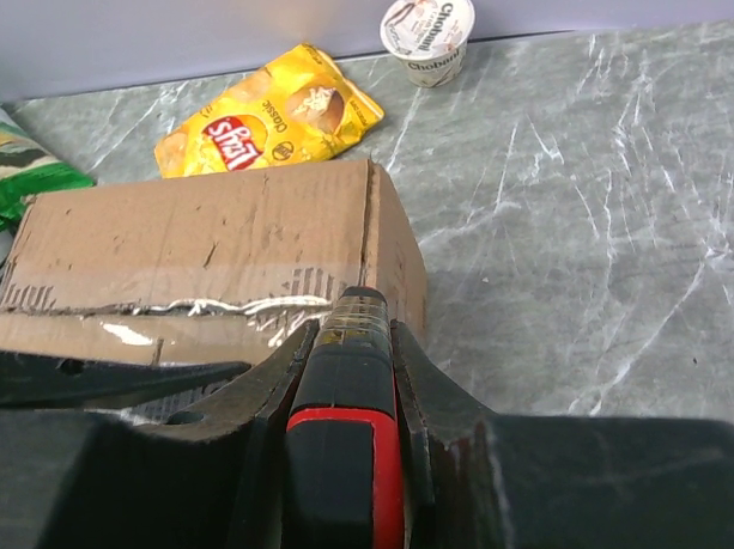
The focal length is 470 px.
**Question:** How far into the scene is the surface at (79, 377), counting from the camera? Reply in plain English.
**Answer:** Maybe 196 mm.

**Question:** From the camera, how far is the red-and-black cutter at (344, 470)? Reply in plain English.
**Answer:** 71 mm from the camera.

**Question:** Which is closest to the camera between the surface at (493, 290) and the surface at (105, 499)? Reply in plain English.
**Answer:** The surface at (105, 499) is the nearer one.

